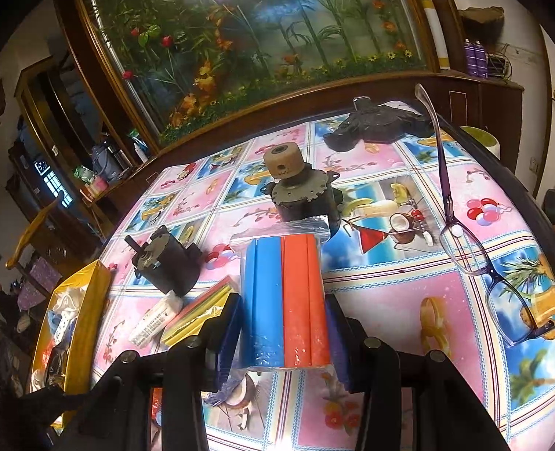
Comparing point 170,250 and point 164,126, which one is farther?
point 164,126

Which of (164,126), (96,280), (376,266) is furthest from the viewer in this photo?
(164,126)

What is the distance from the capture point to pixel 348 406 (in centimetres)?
10.7

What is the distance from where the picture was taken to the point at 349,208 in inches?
9.73

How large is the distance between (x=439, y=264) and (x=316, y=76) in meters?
1.21

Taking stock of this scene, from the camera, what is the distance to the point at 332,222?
22.1 centimetres

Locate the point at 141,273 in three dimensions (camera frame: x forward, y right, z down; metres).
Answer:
(0.217, -0.154, 0.052)

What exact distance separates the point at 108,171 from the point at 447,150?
1.95 metres

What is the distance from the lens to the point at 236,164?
0.47m

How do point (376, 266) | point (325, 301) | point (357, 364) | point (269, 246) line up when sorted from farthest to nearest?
point (376, 266), point (269, 246), point (325, 301), point (357, 364)

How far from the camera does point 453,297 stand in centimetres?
12.7

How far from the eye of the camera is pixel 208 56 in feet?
3.19

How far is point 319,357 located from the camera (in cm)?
9.1

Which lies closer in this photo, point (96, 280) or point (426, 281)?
point (426, 281)

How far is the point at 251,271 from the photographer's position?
12.9cm

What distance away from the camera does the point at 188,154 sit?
4.451 feet

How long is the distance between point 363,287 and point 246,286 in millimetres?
102

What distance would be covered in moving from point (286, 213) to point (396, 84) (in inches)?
45.86

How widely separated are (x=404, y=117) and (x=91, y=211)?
2.50 metres

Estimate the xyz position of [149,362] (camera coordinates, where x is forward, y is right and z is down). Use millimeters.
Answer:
(62, -48, 50)

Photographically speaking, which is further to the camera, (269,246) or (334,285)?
(334,285)

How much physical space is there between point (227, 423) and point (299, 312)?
119mm

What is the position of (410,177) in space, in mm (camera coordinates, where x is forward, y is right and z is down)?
(244, 167, -64)
